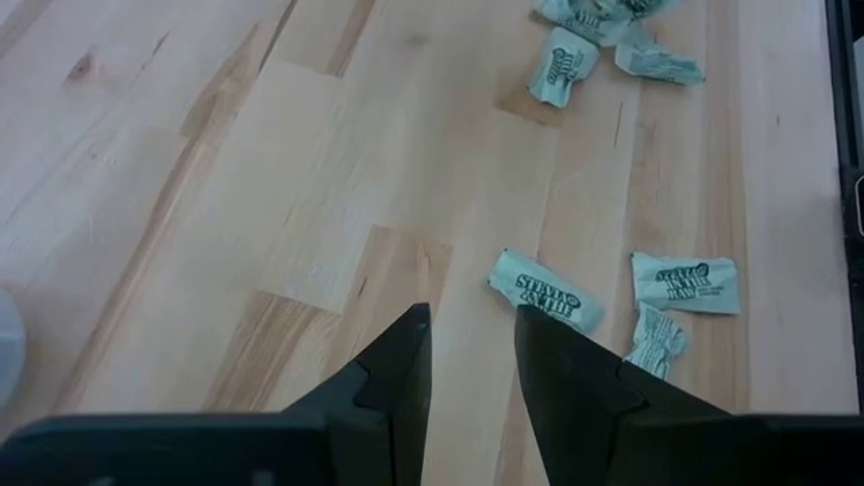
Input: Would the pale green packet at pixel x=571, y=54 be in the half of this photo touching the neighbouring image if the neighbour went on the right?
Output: yes
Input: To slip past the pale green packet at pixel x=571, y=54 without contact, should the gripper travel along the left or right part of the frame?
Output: left
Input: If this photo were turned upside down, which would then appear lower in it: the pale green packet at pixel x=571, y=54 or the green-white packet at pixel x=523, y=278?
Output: the pale green packet
